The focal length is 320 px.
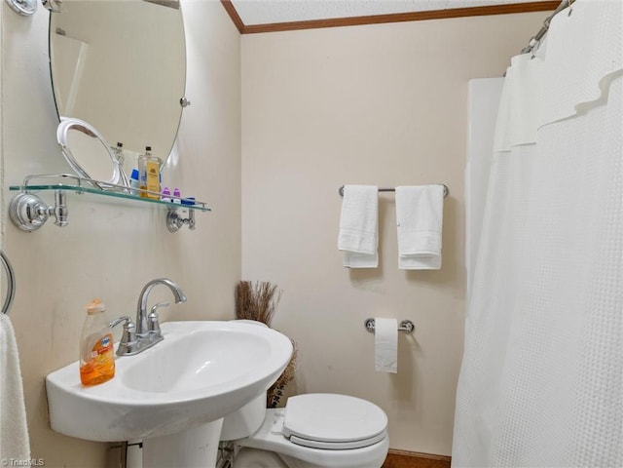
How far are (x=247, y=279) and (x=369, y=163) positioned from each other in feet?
3.01

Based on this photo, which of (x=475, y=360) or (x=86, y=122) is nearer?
(x=86, y=122)

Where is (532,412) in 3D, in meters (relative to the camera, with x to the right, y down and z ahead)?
(0.66, 0.53, 0.94)

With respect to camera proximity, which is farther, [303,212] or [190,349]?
[303,212]

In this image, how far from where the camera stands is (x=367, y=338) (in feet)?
5.49

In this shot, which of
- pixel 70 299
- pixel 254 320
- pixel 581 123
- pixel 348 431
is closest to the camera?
pixel 70 299

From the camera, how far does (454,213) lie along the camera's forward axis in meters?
1.61

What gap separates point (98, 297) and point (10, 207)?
0.29 m

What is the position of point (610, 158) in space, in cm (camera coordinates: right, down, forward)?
(69, -17, 72)

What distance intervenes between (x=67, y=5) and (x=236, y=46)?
3.61 feet

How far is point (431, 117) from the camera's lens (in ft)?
5.28

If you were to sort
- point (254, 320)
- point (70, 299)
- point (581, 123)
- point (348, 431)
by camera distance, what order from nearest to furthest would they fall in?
point (70, 299) < point (581, 123) < point (348, 431) < point (254, 320)

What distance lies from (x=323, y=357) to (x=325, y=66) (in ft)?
5.12

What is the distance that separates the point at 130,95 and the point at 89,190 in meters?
0.45

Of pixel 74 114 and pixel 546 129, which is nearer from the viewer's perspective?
pixel 74 114

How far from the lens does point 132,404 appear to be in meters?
0.56

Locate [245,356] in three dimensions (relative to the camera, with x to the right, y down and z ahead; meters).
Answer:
(-0.20, 0.38, 0.98)

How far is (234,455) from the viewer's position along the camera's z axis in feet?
4.38

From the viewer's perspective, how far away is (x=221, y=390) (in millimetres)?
608

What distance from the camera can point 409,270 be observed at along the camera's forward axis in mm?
1636

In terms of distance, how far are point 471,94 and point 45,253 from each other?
1750 millimetres

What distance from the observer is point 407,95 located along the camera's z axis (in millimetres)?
1628

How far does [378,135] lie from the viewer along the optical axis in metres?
1.65
